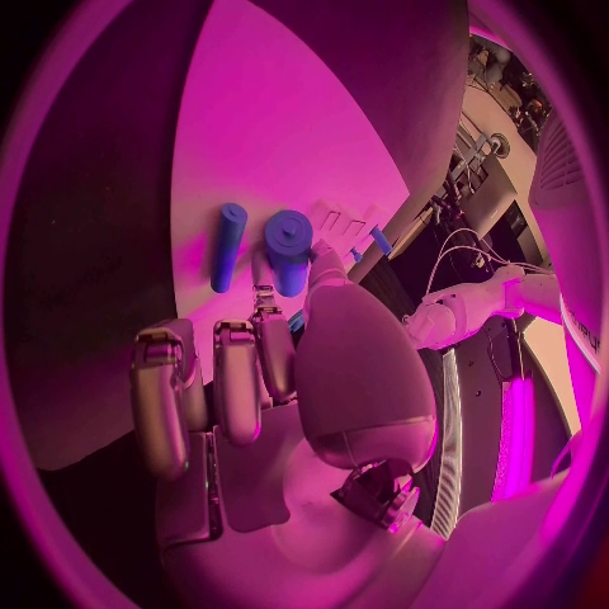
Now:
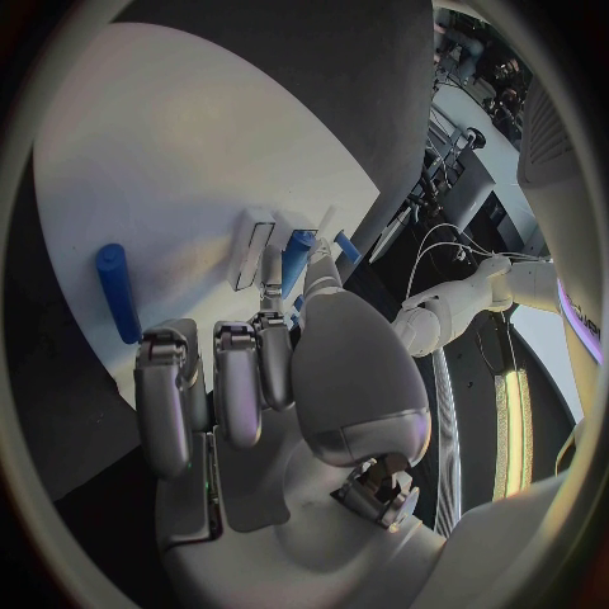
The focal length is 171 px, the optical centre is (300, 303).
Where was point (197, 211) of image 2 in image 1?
[291, 194]
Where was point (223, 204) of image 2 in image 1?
[308, 192]
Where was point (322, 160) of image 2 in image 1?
[374, 167]
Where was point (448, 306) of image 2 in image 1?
[464, 305]
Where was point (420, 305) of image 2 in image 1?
[439, 301]
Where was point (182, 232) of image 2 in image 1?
[276, 208]
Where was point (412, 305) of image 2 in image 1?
[432, 300]
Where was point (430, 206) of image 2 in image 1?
[452, 209]
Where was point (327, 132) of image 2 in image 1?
[382, 146]
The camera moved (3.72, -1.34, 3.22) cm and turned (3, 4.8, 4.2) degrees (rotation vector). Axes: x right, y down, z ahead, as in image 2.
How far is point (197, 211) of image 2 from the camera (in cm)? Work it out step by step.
In image 1: (291, 194)
Lens distortion: too large to triangulate
Depth ≈ 7.9 cm
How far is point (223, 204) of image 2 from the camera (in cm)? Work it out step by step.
In image 1: (308, 192)
Lens distortion: too large to triangulate
Depth ≈ 9.0 cm
